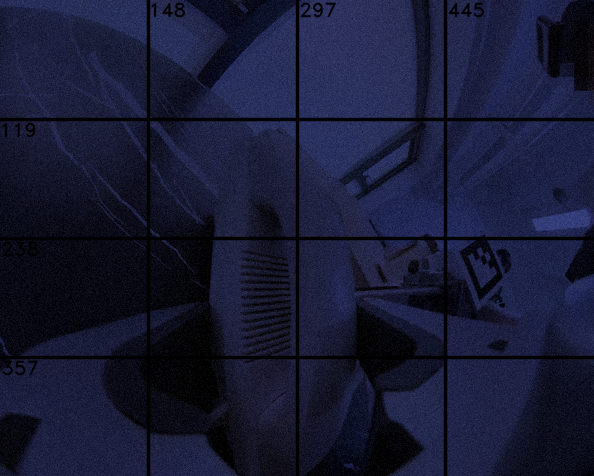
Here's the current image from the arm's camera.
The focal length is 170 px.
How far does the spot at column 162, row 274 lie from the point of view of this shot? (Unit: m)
0.088 m
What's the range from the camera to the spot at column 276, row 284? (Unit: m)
0.106 m
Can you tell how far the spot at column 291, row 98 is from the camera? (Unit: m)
0.752 m
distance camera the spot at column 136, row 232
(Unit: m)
0.084 m
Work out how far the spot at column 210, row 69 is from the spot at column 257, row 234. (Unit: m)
0.704 m
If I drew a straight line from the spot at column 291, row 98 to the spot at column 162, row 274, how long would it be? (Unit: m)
1.004 m
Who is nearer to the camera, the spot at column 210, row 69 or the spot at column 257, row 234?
the spot at column 257, row 234
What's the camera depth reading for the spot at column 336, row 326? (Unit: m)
0.084 m
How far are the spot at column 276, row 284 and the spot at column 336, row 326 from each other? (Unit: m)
0.042 m
